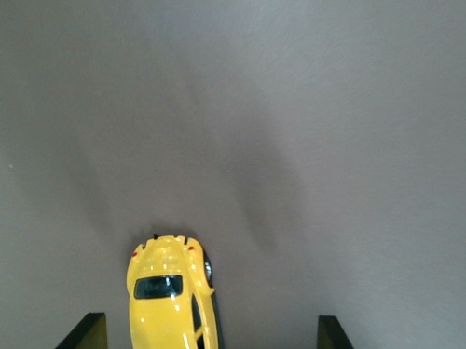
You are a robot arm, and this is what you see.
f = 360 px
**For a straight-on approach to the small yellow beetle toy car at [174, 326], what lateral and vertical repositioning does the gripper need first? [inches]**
left 0.9, down 0.4

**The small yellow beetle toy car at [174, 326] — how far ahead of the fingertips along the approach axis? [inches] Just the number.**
0.7

